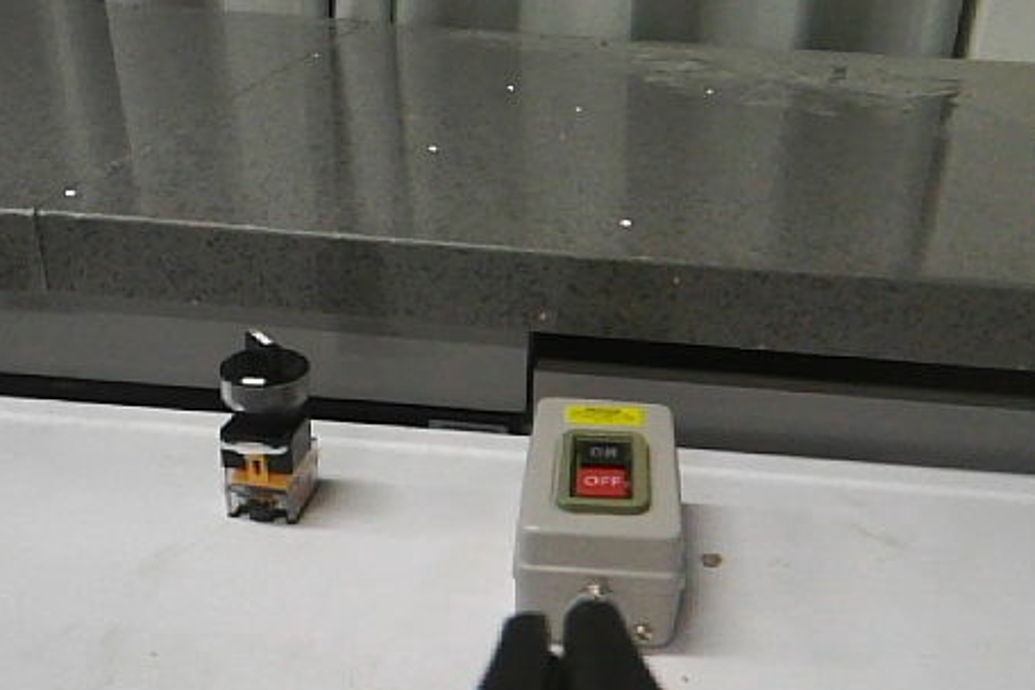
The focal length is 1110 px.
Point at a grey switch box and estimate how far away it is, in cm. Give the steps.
Pixel: (600, 527)
Endpoints: (519, 515), (682, 527)
Size in pixels = sqrt((682 - 519)**2 + (527 - 515)**2) = 163 px
Real size ~ 5.6 cm
Depth = focal length * real size / size in pixels = 1110 * 5.6 / 163 = 38.1 cm
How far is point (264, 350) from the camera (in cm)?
43.9
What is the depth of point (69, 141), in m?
0.609
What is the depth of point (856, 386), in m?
0.516
